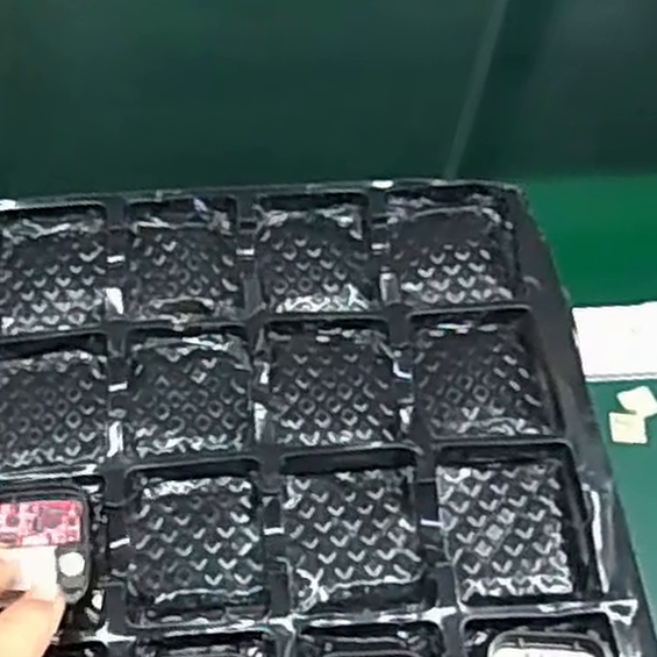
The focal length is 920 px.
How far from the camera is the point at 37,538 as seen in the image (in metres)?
0.28

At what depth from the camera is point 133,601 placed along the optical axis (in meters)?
0.28

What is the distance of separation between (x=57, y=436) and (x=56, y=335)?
0.04 meters

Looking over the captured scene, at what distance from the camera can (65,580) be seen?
27.1 cm

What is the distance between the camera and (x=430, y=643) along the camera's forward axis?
277 mm

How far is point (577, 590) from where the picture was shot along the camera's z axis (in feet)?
0.95

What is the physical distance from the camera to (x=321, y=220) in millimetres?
375

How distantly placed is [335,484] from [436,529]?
3.5 centimetres

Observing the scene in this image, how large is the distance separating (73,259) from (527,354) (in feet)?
0.56

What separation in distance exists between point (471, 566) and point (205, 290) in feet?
0.46

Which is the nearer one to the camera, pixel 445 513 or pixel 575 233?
pixel 445 513

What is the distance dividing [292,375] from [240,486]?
0.05 meters

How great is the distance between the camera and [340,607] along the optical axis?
27.8 centimetres

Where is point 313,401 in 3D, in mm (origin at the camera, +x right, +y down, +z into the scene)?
(-6, 26, 323)

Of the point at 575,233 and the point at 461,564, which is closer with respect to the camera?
the point at 461,564

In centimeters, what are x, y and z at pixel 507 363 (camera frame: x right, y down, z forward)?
(6.1, 1.4, 34.0)

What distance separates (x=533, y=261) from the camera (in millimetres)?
355

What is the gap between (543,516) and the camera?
30.3 centimetres

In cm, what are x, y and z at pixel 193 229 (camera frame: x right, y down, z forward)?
(-5.3, -3.7, 36.3)

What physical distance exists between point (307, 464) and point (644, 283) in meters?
0.34
